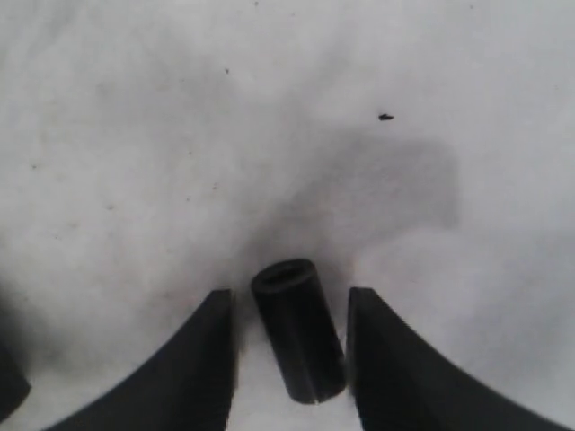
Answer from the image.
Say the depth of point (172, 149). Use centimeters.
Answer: about 11.6 cm
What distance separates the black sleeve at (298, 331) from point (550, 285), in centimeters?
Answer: about 9.8 cm
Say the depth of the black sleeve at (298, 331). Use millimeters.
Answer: about 116 mm
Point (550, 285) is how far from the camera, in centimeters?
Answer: about 15.7 cm
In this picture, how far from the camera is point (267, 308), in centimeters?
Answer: about 11.7 cm
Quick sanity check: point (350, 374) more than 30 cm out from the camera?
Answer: nope
